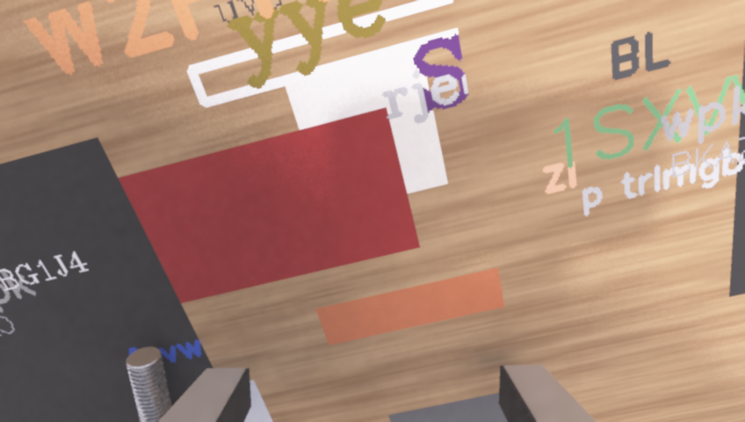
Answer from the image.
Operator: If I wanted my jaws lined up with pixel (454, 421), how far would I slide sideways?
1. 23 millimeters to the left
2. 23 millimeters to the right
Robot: 2
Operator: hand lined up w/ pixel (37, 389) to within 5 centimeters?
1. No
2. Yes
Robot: 1
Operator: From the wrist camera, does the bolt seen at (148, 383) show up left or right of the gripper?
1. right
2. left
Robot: 2
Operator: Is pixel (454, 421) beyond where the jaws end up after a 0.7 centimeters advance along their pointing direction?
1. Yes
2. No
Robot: 1
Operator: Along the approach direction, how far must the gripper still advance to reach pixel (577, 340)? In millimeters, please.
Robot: 11 millimeters
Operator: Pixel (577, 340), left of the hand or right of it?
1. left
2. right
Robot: 2
